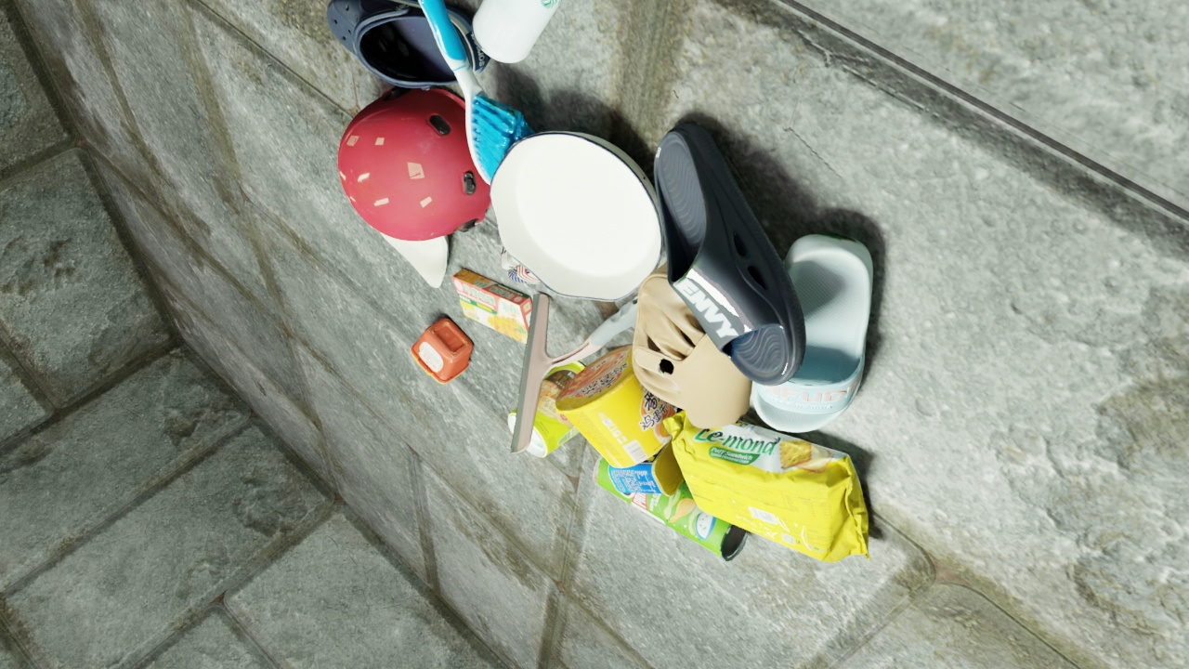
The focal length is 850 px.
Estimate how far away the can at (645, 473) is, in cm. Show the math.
Opposite edges: (615, 487), (678, 464)
True size across the line of sight ≈ 8.9 cm
Size in pixels = √((678 - 615)² + (487 - 464)²) = 67 px
Distance = focal length × true size / size in pixels = 850 × 8.9 / 67 = 112.9 cm
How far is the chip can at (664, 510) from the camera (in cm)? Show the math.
Opposite edges: (600, 458), (745, 543)
True size across the line of sight ≈ 24.0 cm
Size in pixels = √((745 - 600)² + (543 - 458)²) = 168 px
Distance = focal length × true size / size in pixels = 850 × 24.0 / 168 = 121.4 cm
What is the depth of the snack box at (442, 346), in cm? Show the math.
Opposite edges: (424, 331), (463, 371)
True size across the line of sight ≈ 9.7 cm
Size in pixels = √((463 - 424)² + (371 - 331)²) = 56 px
Distance = focal length × true size / size in pixels = 850 × 9.7 / 56 = 147.2 cm
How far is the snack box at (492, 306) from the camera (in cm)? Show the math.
Opposite edges: (452, 281), (530, 317)
True size across the line of sight ≈ 13.0 cm
Size in pixels = √((530 - 452)² + (317 - 281)²) = 86 px
Distance = focal length × true size / size in pixels = 850 × 13.0 / 86 = 128.5 cm
